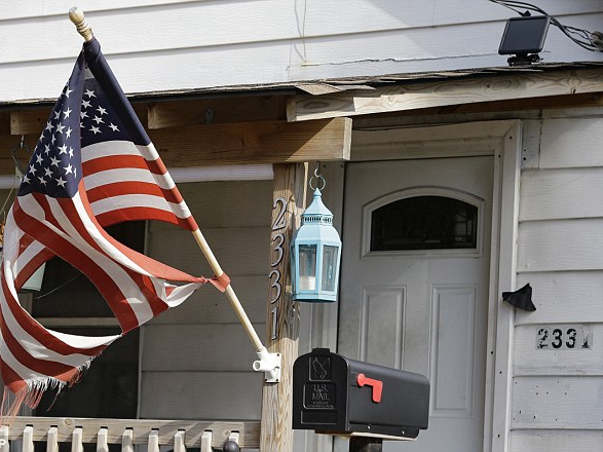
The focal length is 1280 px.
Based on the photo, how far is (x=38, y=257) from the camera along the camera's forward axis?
600cm

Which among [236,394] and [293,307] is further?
[236,394]

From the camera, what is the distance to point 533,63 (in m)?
6.42

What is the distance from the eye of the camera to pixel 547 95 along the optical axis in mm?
6235

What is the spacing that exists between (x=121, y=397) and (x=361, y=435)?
13.7ft

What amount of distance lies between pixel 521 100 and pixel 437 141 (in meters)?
0.55

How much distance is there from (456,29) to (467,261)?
51.3 inches

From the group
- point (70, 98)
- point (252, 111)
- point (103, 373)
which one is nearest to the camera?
point (70, 98)

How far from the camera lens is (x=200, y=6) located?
25.7ft

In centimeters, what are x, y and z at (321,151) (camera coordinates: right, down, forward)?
(10, -36, 624)

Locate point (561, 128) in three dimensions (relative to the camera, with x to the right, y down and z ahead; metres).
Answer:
(1.34, -0.50, 6.60)

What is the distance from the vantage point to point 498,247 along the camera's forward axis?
666cm

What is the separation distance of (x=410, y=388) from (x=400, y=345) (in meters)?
2.60

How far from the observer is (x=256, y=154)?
21.1ft

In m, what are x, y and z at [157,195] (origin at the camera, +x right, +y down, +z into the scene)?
(-0.66, -0.14, 5.86)

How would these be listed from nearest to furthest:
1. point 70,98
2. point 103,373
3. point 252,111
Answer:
point 70,98 → point 252,111 → point 103,373

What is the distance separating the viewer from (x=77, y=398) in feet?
26.7

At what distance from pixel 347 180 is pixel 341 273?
1.74 feet

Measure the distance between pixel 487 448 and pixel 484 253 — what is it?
103 cm

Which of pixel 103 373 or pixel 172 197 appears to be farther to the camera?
pixel 103 373

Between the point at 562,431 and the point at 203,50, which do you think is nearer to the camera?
the point at 562,431

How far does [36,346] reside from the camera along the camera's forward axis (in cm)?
595

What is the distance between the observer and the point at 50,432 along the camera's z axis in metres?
6.51
